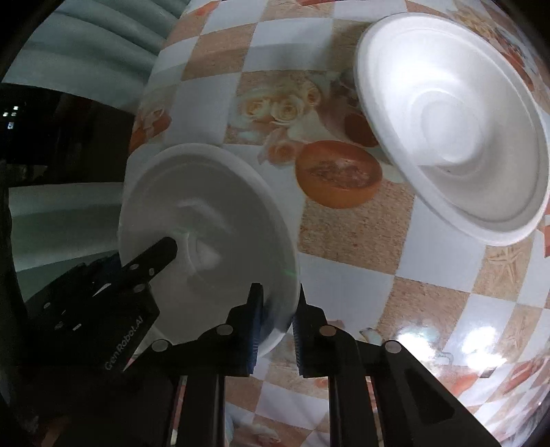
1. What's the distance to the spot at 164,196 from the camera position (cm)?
about 13.7 cm
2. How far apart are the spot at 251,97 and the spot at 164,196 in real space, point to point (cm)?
about 10.5 cm
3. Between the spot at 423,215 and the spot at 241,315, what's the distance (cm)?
about 13.0 cm
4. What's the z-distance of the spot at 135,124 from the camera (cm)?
about 19.5 cm
